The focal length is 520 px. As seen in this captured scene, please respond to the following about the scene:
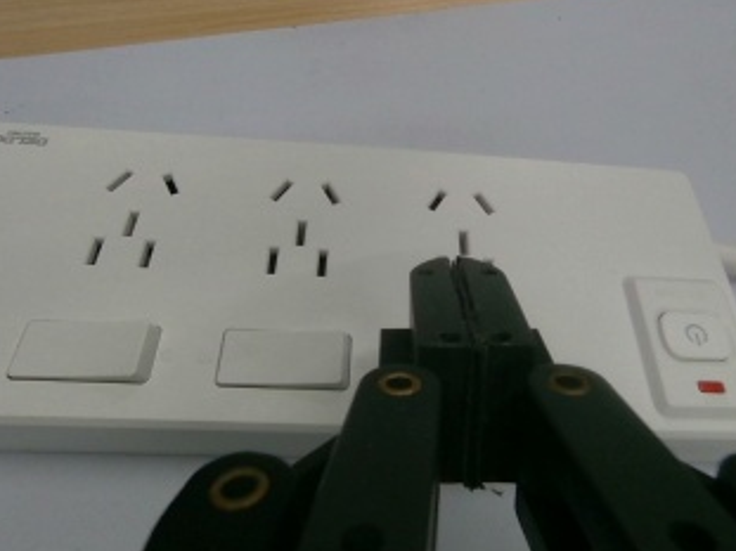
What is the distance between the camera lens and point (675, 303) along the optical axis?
0.131 metres

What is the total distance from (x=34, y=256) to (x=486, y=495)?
12.5 cm

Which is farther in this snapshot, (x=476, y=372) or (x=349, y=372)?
(x=349, y=372)

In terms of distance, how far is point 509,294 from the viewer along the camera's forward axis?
90mm

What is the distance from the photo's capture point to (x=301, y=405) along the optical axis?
11.5 centimetres

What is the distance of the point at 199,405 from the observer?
0.374ft

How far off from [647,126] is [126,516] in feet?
0.743

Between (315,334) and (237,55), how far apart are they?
14.7cm

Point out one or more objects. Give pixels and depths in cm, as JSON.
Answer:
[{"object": "switch", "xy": [694, 334], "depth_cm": 12.6}, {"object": "white power strip", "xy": [289, 282], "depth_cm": 13.1}]

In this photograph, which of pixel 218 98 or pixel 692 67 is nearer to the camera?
pixel 218 98

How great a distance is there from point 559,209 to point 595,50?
0.130m

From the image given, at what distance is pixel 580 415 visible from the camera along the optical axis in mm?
65

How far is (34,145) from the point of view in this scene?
0.495 ft

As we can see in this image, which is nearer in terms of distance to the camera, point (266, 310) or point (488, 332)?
point (488, 332)

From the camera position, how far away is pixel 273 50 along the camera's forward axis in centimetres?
21.9

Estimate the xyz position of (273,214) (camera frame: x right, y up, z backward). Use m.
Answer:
(-0.026, 0.017, -0.142)

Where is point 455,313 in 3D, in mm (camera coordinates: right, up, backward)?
(15, -6, -86)

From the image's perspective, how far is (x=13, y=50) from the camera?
0.240m
